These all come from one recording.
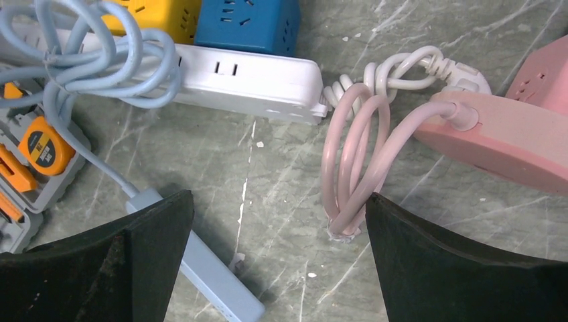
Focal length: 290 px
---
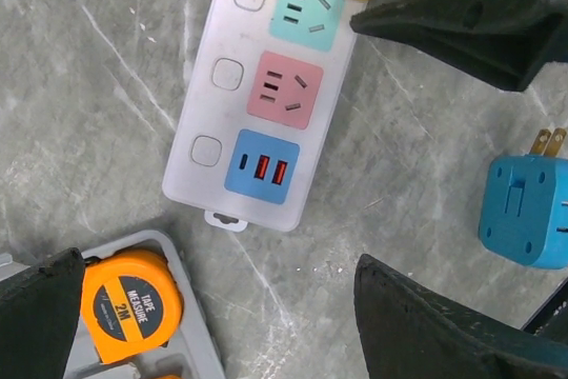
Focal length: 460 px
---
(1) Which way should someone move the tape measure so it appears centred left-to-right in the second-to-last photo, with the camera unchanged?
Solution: right
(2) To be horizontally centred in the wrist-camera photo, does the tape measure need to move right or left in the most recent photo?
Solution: right
